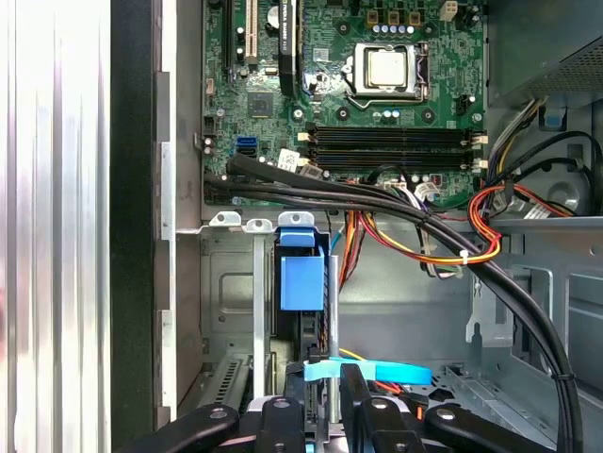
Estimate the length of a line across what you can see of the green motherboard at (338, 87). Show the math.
Physical size ≈ 24.4 cm
Edges: (204, 87), (482, 87)
Apparent size = 482 − 204 = 278 px
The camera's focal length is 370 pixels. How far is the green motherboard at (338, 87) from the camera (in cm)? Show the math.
Distance = focal length × physical size / apparent size = 370 × 24.4 / 278 = 32.5 cm
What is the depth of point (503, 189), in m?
0.305
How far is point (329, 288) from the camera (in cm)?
19.2
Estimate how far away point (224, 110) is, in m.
0.318
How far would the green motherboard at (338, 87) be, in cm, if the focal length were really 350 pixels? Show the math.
Distance = focal length × physical size / apparent size = 350 × 24.4 / 278 = 30.7 cm
